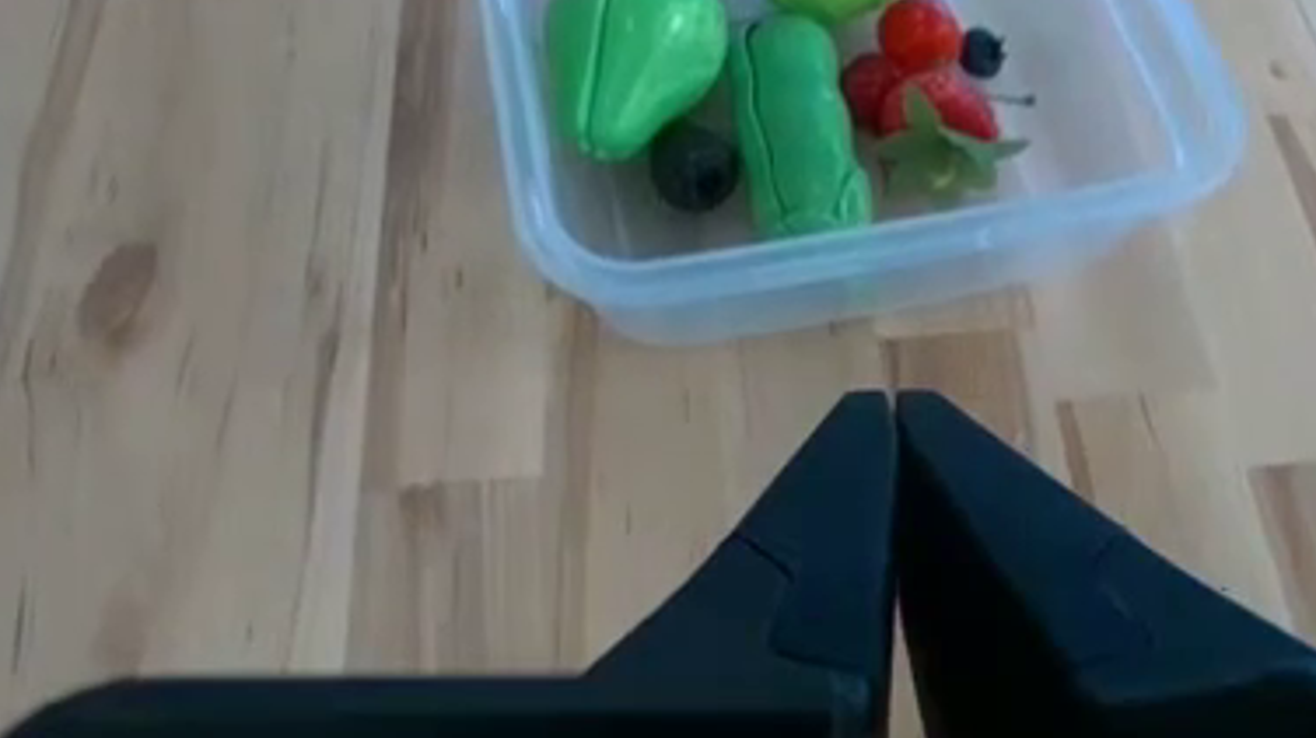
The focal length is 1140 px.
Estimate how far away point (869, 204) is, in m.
0.307
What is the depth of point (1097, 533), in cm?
7.5
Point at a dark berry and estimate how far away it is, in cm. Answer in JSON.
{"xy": [691, 155], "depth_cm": 31.4}
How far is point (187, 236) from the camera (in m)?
0.305
